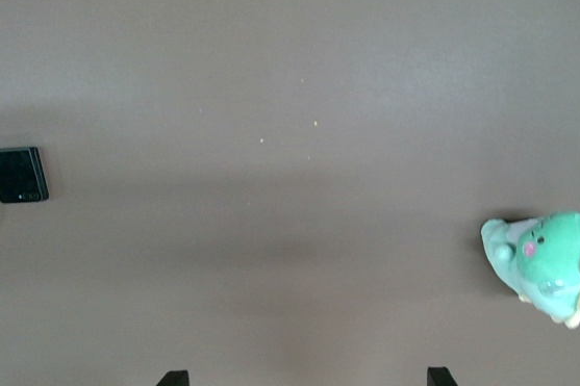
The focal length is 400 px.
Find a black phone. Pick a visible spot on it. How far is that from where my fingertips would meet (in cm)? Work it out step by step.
Where the fingertips would meet: at (309, 376), depth ≈ 16.4 cm
Black phone: at (22, 173), depth ≈ 60.8 cm
Ahead = object depth - fingertip depth = 60.8 - 16.4 = 44.4 cm
Right of the fingertips ≈ -46.7 cm
Down from the fingertips ≈ -14.6 cm
Distance = √(ahead² + right² + down²) = √(44.4² + (-46.7)² + (-14.6)²) = 66.1 cm
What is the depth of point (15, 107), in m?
0.599
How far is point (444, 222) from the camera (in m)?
0.605
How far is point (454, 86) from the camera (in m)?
0.555
